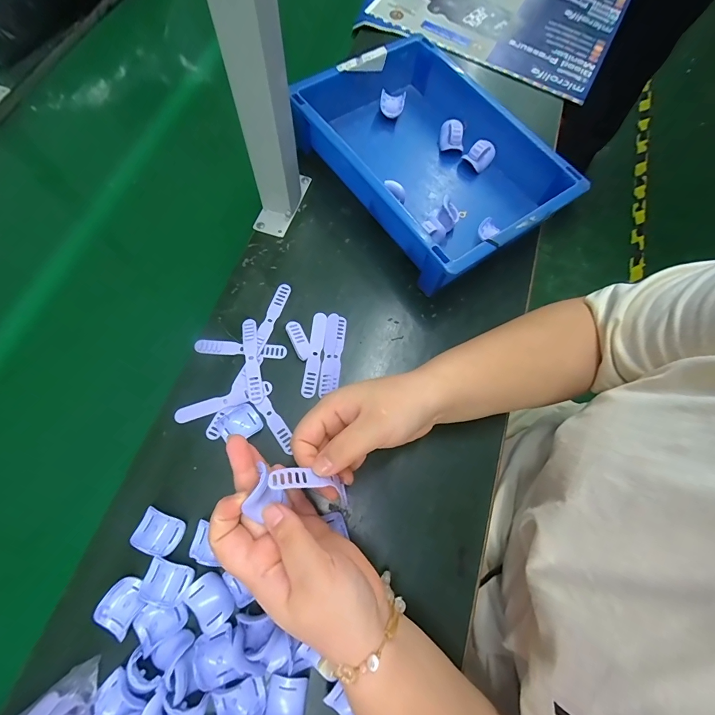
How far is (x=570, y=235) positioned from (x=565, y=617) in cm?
151.7

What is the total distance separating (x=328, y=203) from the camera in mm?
452

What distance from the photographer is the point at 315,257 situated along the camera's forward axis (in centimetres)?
42.2

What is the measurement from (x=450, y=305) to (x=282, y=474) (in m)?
0.268

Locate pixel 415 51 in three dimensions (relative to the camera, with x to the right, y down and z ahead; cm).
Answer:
(7.6, -40.2, 47.1)

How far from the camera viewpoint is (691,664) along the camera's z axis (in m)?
0.172

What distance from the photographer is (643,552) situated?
210 mm

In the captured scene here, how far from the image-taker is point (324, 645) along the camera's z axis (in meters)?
0.217

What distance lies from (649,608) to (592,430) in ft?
0.359

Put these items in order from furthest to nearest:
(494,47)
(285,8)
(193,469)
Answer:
(285,8)
(494,47)
(193,469)

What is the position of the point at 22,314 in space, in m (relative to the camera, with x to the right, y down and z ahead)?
(-0.664, -0.086, 0.708)

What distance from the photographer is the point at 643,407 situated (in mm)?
242

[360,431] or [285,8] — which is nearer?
[360,431]

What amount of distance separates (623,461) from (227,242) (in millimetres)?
894

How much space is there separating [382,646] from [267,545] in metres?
0.095

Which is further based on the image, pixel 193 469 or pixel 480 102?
pixel 480 102

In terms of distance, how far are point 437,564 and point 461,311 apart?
26.0 centimetres

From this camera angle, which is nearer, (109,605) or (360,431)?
(360,431)

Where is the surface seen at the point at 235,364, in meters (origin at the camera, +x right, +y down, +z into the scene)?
(-0.127, 0.007, 0.373)

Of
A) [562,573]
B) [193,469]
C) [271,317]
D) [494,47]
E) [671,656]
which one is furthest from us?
[494,47]

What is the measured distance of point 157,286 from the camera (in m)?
0.833

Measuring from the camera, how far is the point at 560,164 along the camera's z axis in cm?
40.3

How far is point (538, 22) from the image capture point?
23.90 inches
